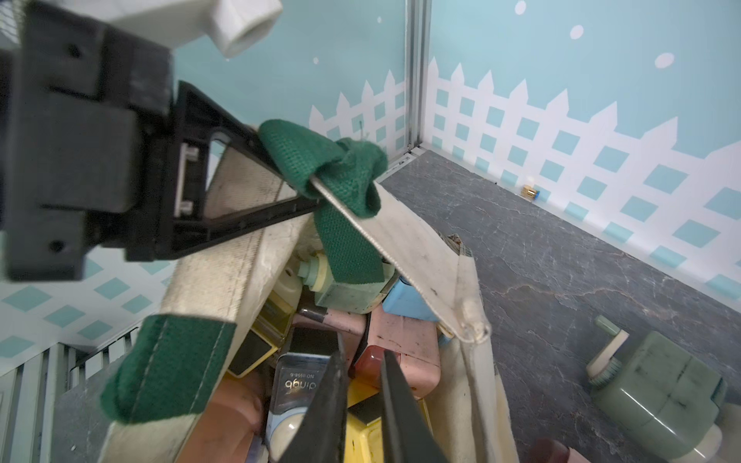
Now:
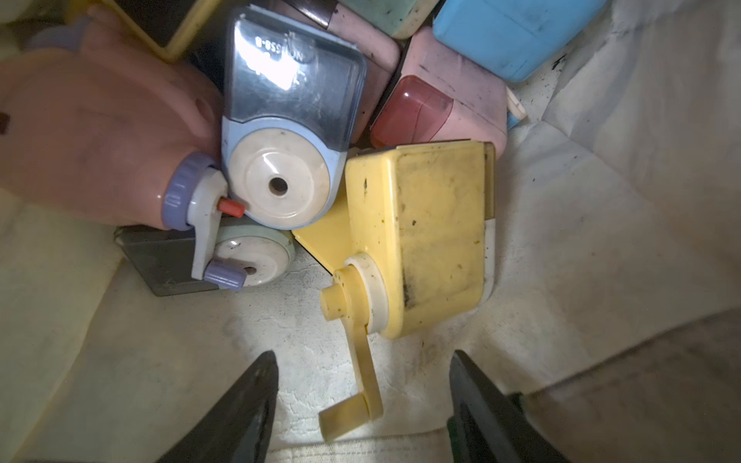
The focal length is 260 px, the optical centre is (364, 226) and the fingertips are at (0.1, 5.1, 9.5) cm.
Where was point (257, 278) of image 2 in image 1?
out of view
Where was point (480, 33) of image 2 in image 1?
[409, 309]
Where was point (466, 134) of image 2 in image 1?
[412, 376]
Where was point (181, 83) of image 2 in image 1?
[246, 394]
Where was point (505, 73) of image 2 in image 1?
[431, 320]
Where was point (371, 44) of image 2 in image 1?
[348, 325]
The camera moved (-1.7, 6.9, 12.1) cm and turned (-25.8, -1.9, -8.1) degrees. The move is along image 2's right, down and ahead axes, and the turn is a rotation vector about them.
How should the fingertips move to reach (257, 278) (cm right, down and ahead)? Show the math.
Match in image 1: out of view, so can't triangulate
Depth by eye: about 16.2 cm
Right of the camera: about -6.7 cm
Down from the camera: about 3.0 cm
Offset = (right, down, depth) - fingertips = (-6.7, 3.0, 16.2) - (0.1, 5.1, 9.5) = (-6.8, -2.1, 6.7) cm
Would the fingertips close on that exact spot? no
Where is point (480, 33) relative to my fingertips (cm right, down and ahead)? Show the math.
Match in image 1: (409, 309)
Lens distortion: small, but non-square pixels can throw off triangulation
Depth by eye: about 15.4 cm
Right of the camera: about 6.9 cm
Down from the camera: about -10.7 cm
Offset = (right, down, depth) - fingertips = (6.9, -10.7, 15.4) - (0.1, 5.1, 9.5) = (6.8, -15.8, 5.9) cm
Would the fingertips close on that exact spot? no
